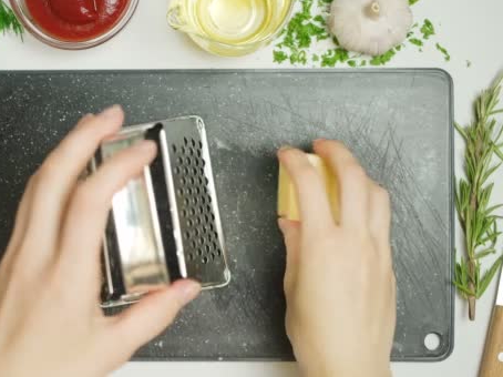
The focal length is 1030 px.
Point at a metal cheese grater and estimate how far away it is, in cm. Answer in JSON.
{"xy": [163, 214], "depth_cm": 67.7}
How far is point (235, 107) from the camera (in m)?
0.822
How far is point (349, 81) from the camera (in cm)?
81.9
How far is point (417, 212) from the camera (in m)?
0.822
